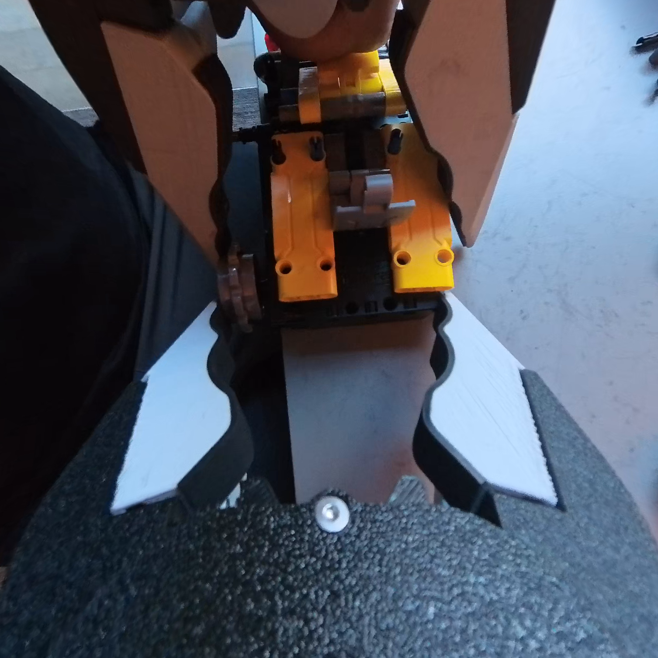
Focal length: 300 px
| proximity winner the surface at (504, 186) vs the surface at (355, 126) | The surface at (355, 126). |
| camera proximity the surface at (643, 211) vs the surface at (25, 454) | The surface at (643, 211). |
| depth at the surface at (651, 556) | 5.0 cm. |
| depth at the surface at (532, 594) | 4.3 cm. |
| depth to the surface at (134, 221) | 23.3 cm. |
